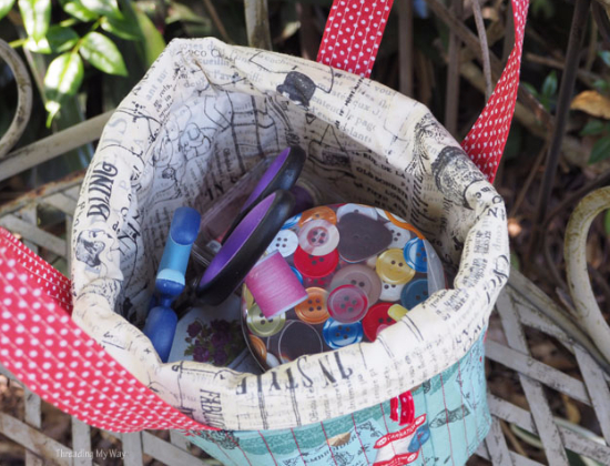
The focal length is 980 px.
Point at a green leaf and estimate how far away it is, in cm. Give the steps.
Position in the image: (62, 81)
Edges: (47, 125), (73, 53)
Apparent span = √((73 − 47)² + (125 − 53)²) = 77 px
True span ≈ 6.3 cm
Depth = focal length × true span / apparent span = 980 × 6.3 / 77 = 80.2 cm
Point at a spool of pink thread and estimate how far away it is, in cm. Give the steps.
Position in the image: (274, 285)
Edges: (262, 259), (287, 310)
Apparent span = √((287 − 262)² + (310 − 259)²) = 57 px
True span ≈ 3.7 cm
Depth = focal length × true span / apparent span = 980 × 3.7 / 57 = 63.6 cm
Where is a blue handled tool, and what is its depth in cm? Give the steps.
Position in the image: (171, 280)
Edges: (159, 356), (187, 208)
Apparent span = √((187 − 159)² + (356 − 208)²) = 151 px
True span ≈ 9.8 cm
Depth = focal length × true span / apparent span = 980 × 9.8 / 151 = 63.6 cm
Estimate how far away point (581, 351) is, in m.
0.72
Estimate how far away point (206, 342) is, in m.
0.67
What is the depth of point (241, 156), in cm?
74.5
